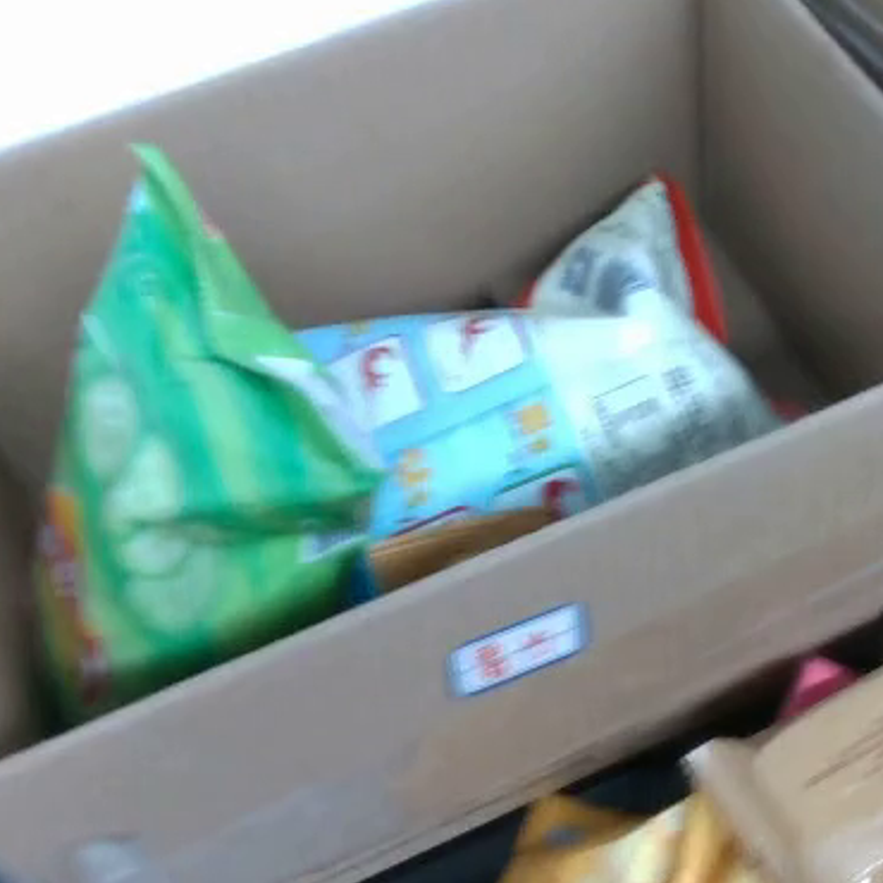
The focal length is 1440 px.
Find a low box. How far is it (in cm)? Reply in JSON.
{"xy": [566, 621], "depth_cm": 37.9}
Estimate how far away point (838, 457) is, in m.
0.379
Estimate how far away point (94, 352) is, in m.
0.408
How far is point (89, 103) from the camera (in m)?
0.515
